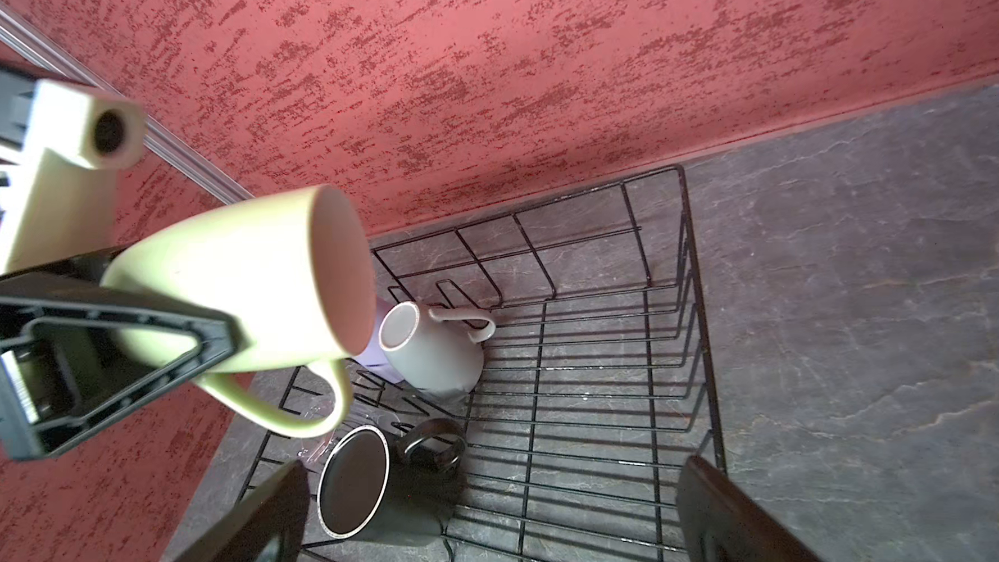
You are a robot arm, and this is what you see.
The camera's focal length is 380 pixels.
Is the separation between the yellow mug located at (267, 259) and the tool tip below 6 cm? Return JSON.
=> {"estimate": false}
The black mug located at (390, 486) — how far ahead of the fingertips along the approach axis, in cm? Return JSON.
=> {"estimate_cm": 13.1}
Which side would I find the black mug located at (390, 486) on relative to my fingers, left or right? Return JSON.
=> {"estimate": "left"}
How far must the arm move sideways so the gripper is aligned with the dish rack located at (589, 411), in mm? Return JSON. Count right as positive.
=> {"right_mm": 98}
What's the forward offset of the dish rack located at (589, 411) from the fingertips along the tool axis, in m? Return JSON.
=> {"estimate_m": 0.210}
